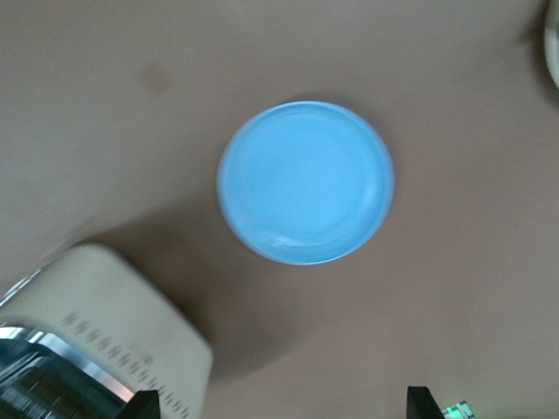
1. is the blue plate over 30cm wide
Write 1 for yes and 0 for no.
0
